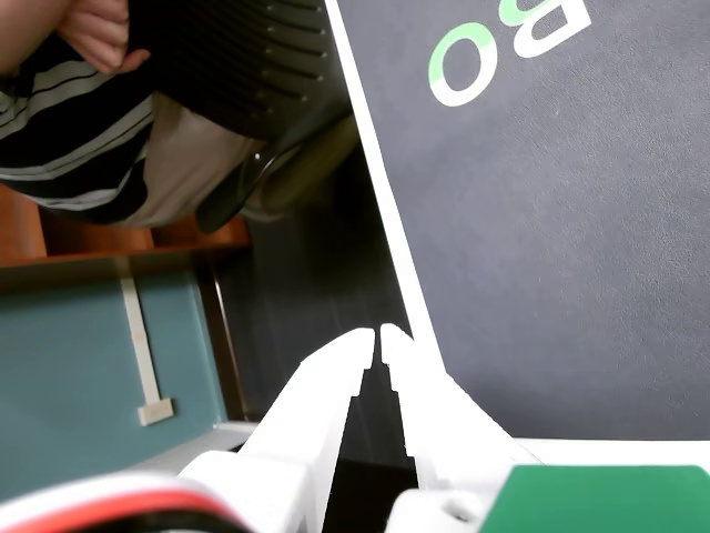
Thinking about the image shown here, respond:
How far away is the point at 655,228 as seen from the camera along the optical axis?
0.502ft

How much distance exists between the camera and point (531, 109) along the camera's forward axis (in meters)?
0.18

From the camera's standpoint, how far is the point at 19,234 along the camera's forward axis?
782mm

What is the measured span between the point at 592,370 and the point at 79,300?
1.16 meters

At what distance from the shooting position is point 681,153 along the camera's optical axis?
0.14 meters

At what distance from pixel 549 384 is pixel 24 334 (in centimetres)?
114.0

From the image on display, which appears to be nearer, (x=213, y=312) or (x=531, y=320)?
(x=531, y=320)

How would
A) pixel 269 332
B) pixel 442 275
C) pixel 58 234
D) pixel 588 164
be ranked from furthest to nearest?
pixel 269 332, pixel 58 234, pixel 442 275, pixel 588 164

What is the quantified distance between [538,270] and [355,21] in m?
0.18

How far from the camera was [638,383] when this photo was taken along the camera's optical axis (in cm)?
16.3

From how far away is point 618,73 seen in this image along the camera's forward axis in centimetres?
15.4

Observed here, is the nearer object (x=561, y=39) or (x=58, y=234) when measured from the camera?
(x=561, y=39)

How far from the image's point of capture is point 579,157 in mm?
168

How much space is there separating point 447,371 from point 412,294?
4.9 cm

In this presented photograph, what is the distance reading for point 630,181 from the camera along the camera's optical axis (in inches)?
6.16

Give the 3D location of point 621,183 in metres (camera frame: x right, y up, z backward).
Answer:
(0.111, 0.036, -0.159)

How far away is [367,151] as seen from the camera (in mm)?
247

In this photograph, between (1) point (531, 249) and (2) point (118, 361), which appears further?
(2) point (118, 361)

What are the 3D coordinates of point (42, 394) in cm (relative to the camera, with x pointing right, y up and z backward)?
(-74.7, -29.6, -92.1)

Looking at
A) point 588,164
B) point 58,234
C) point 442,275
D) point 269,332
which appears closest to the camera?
point 588,164

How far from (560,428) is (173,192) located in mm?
565

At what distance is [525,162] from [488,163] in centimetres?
1.8

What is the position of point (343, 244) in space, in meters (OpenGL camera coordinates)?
(-0.022, 0.064, -0.905)
